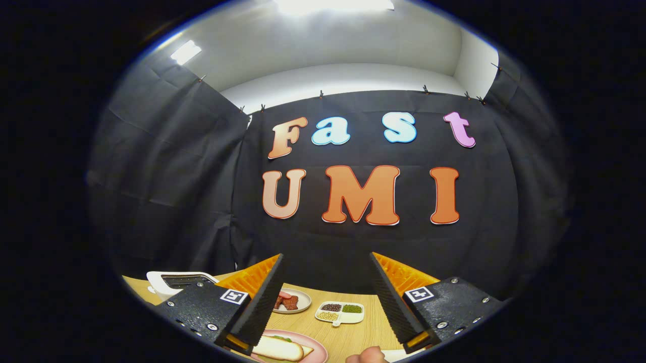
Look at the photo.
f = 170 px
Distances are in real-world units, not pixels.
Question: how far away is the spot at pixel (212, 217) from the spot at pixel (247, 150)
Answer: 0.664 m

Question: depth of the spot at pixel (247, 150) relative to the spot at pixel (282, 178), how much more
Answer: 0.194 m

Question: How far from the camera would you say the spot at pixel (208, 278) is?
Answer: 0.292 m

Question: From where this photo was taken, how far away is the spot at pixel (289, 191)?
Answer: 0.965 m

Question: Camera-wise, the spot at pixel (259, 206) or the spot at pixel (360, 168), which is closer?
Answer: The spot at pixel (360, 168)

Question: Work out how far the spot at pixel (212, 217) is from the camera's viewpoint.
Answer: 0.936 m

Question: What's the straight distance from the spot at pixel (208, 278) over to the spot at pixel (282, 178)?
Answer: 0.803 m

